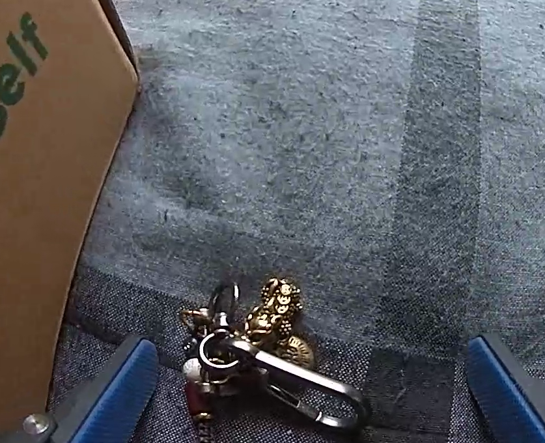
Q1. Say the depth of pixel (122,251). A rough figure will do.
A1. About 13 cm.

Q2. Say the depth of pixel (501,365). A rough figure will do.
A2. About 8 cm.

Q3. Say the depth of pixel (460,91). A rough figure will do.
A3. About 13 cm.

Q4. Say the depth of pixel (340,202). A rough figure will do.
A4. About 12 cm.

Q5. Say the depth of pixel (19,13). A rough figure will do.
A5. About 8 cm.

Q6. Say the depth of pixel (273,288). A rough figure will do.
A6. About 11 cm.

